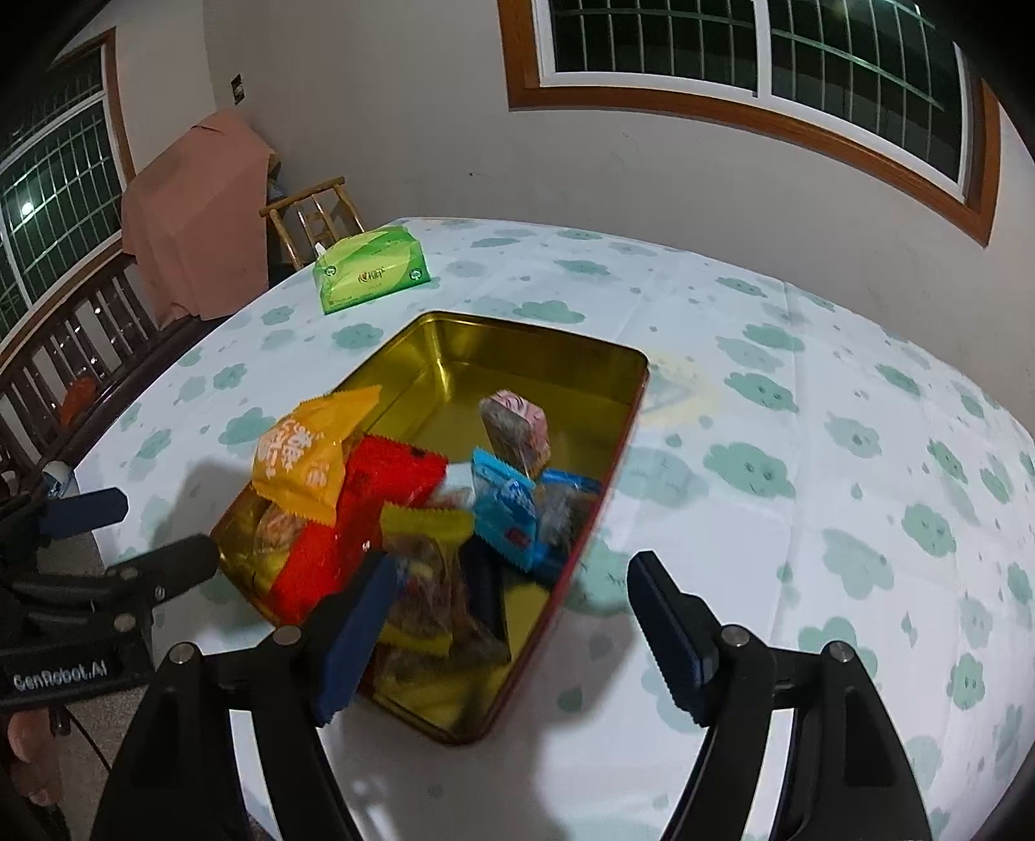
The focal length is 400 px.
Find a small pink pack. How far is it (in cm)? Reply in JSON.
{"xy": [515, 427], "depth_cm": 20.4}
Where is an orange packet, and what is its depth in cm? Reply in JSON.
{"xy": [305, 453], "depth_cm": 17.9}
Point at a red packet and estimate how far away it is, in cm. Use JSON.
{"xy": [363, 518], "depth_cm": 17.4}
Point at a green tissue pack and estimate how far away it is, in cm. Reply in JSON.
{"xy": [372, 275], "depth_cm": 41.0}
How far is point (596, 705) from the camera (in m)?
0.15
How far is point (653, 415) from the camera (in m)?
0.27
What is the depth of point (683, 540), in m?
0.20
